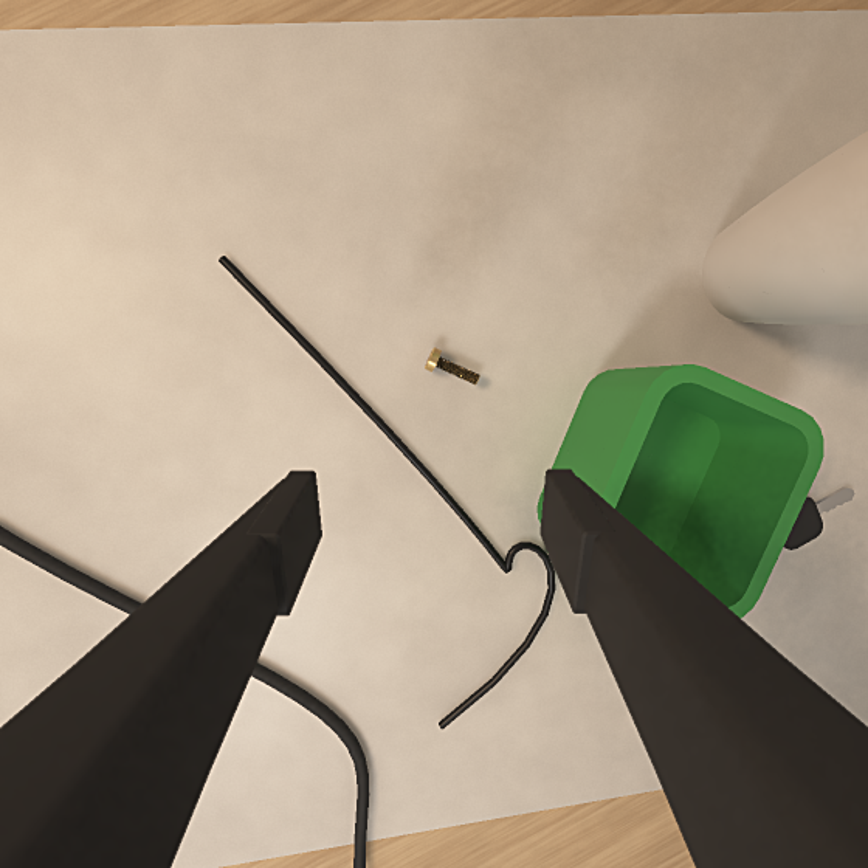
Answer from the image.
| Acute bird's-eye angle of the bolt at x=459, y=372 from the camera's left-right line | 24 deg |
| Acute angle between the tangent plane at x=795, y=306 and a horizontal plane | 83 deg |
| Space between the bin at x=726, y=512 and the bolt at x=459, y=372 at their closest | 5.4 cm |
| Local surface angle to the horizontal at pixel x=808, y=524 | 0 deg |
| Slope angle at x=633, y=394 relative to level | 90 deg |
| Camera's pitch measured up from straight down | 8 deg |
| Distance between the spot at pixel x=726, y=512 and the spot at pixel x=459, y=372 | 14.2 cm |
